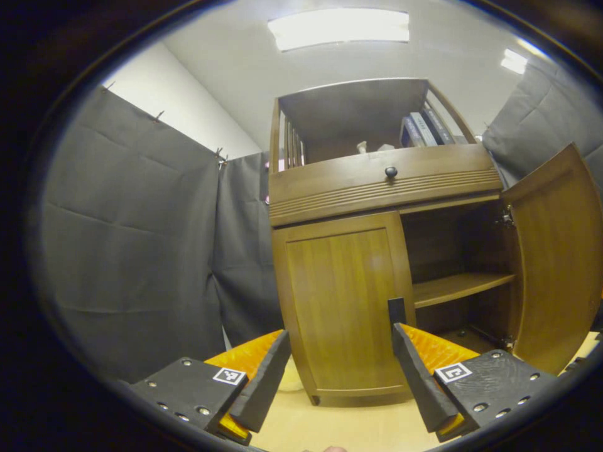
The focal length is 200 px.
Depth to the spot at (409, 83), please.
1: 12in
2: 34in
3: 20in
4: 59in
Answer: 3
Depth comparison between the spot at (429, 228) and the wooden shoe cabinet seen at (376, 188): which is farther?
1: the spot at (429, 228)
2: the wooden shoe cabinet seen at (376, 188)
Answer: 1
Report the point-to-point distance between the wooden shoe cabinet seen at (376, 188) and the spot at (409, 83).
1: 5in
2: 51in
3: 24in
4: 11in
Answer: 3
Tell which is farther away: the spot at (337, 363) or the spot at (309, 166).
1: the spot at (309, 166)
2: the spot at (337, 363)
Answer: 1
